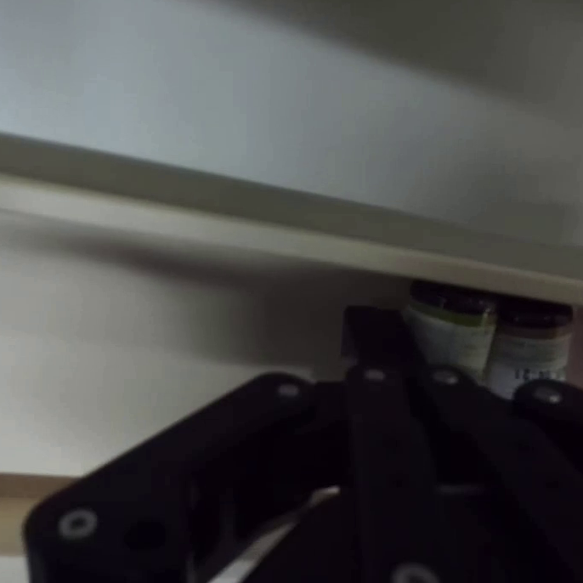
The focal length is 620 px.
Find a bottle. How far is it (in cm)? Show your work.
Location: (450, 314)
Endpoints: (404, 317), (491, 339)
Apparent size = √((491 - 404)² + (339 - 317)²) = 90 px
Physical size ≈ 2.3 cm
Distance from the camera = focal length · physical size / apparent size = 620 · 2.3 / 90 = 15.8 cm
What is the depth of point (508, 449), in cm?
9.7
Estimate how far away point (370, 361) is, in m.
0.136
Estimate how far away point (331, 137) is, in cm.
16.4
